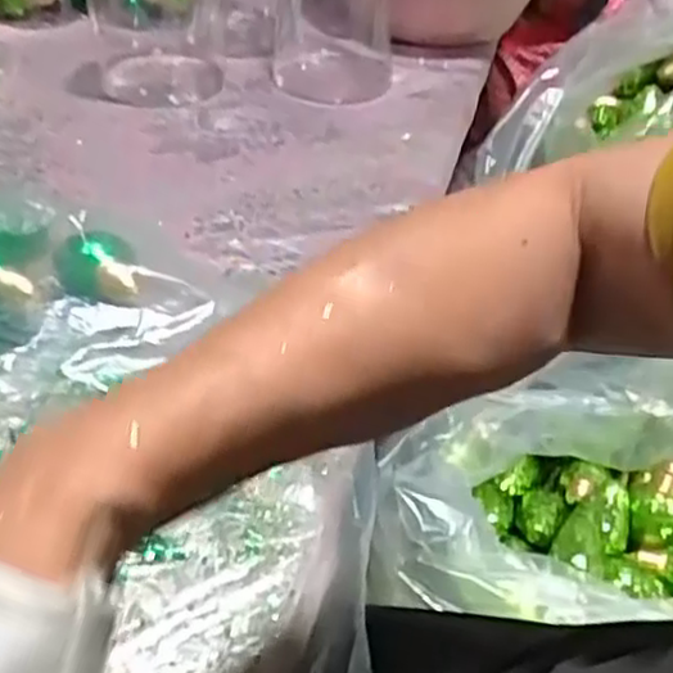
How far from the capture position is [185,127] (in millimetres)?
828

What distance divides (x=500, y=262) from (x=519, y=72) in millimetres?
1044

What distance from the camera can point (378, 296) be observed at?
0.27 meters

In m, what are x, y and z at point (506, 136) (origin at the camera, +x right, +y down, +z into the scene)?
(0.193, -0.227, 0.994)

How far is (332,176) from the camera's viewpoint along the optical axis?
30.12 inches

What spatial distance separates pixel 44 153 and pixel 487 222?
1.936 ft

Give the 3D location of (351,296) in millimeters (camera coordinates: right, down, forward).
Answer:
(4, -12, 267)

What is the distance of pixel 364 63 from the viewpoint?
3.109 ft

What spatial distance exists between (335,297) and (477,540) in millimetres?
421

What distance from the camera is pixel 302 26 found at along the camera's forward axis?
40.47 inches

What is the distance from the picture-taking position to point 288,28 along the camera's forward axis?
3.382 feet

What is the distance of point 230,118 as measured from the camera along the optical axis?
0.83 metres

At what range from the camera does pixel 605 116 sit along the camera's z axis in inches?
38.71

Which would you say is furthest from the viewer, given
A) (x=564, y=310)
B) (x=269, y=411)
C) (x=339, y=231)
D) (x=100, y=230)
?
(x=339, y=231)

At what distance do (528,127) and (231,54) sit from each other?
1.123ft

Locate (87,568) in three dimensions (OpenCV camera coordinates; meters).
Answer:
(-0.060, 0.056, 0.211)

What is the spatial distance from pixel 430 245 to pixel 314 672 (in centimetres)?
23.8

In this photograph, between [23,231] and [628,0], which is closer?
[23,231]

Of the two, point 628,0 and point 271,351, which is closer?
point 271,351

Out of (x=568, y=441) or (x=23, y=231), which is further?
(x=568, y=441)

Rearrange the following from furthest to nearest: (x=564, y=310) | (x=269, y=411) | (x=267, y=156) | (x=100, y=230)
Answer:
(x=267, y=156)
(x=100, y=230)
(x=564, y=310)
(x=269, y=411)

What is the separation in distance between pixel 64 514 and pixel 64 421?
0.03 metres

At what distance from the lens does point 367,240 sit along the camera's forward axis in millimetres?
287
